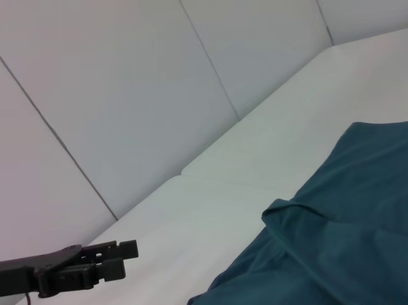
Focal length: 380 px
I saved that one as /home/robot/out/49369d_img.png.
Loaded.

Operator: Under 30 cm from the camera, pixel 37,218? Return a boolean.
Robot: False
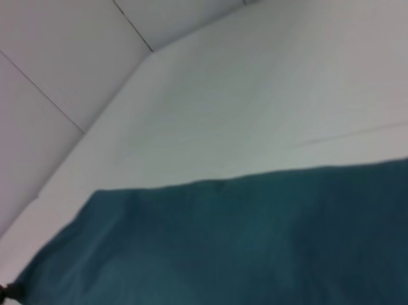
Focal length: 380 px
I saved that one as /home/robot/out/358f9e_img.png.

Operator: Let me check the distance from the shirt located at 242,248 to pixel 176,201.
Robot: 16.2 cm
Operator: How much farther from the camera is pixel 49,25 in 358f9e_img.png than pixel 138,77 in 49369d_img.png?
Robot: 20.2 cm
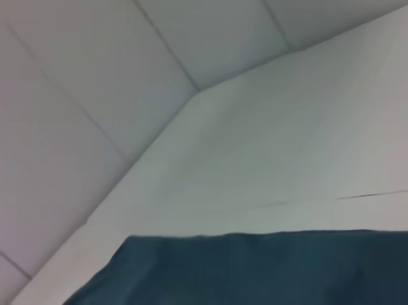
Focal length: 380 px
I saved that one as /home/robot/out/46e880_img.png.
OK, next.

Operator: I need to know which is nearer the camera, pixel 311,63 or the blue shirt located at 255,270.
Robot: The blue shirt located at 255,270
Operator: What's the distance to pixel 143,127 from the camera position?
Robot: 114.6 cm
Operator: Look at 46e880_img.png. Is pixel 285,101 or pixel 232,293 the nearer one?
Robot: Pixel 232,293
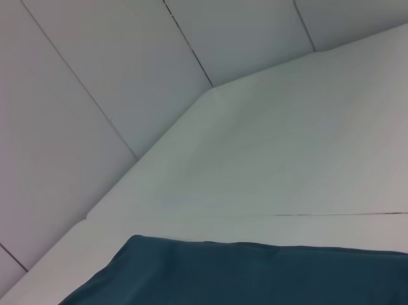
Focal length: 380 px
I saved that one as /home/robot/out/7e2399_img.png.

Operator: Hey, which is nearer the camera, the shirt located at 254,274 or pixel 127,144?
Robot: The shirt located at 254,274
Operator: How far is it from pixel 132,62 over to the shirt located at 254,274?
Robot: 78.3 cm
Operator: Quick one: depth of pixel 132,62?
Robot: 107.0 cm
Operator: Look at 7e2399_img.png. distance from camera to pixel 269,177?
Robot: 60.9 cm
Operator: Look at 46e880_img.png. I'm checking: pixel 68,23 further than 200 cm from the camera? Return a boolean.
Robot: False
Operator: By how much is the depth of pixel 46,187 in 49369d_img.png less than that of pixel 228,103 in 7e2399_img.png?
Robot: 29.7 cm
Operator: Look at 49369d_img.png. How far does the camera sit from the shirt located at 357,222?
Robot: 43.5 cm
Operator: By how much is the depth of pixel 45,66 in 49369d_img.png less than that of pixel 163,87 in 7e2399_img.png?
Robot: 42.9 cm
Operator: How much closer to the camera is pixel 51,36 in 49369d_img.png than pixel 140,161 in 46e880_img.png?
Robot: 36.5 cm
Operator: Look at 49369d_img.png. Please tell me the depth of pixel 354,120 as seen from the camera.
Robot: 64.8 cm
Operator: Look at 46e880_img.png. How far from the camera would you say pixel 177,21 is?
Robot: 114.4 cm
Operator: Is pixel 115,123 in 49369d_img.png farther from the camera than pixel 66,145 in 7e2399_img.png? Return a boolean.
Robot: False
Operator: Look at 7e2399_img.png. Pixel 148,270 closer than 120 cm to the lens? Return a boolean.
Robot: True
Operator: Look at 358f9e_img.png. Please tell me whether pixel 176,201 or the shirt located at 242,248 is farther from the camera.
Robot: Pixel 176,201
